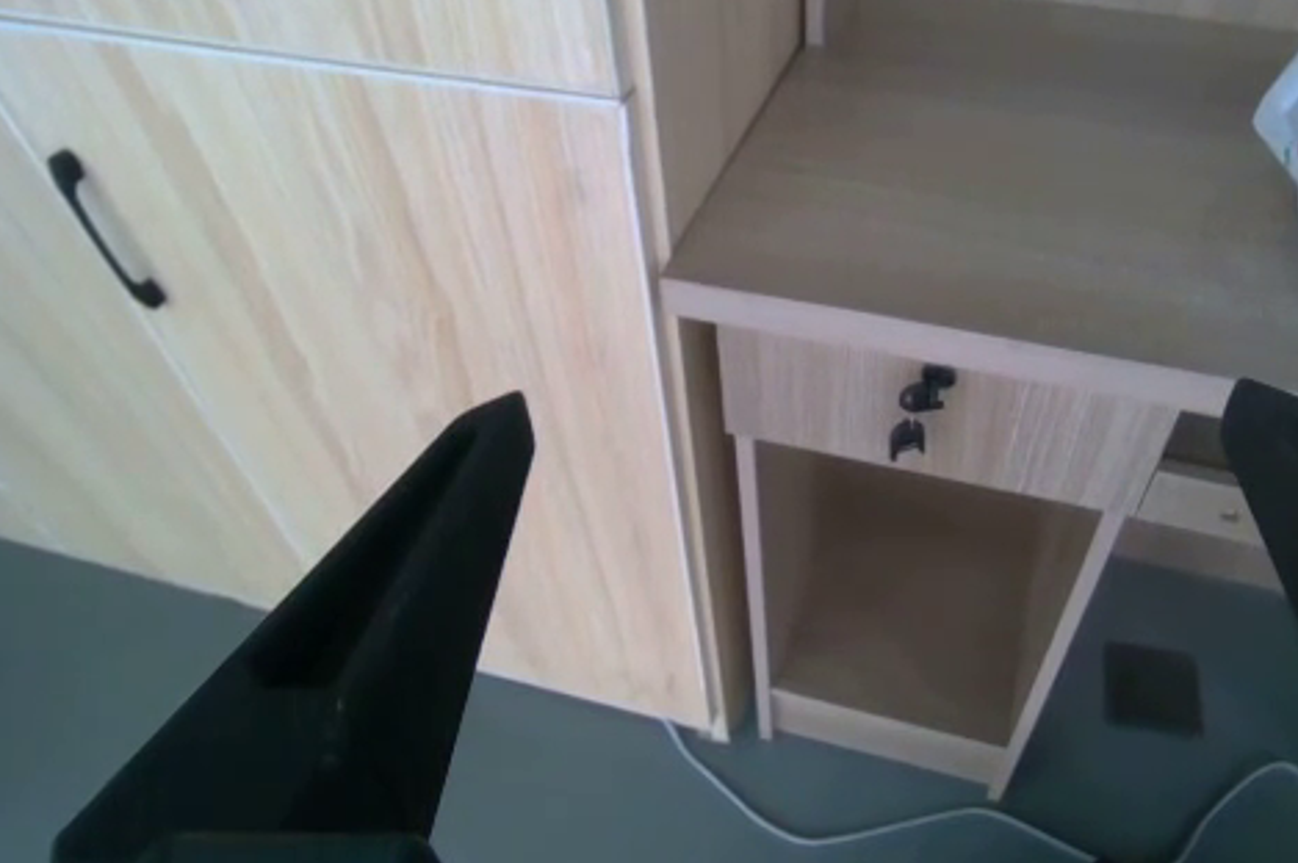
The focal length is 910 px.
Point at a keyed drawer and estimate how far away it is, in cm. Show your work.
Location: (1050, 441)
Edges: (722, 380), (1155, 462)
Size in the image = √((1155 - 722)² + (462 - 380)²) = 441 px
Real size ≈ 26.8 cm
Distance from the camera = focal length × real size / size in the image = 910 × 26.8 / 441 = 55.3 cm
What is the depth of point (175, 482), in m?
0.818
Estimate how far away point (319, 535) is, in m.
0.818
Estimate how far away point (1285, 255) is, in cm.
53.3
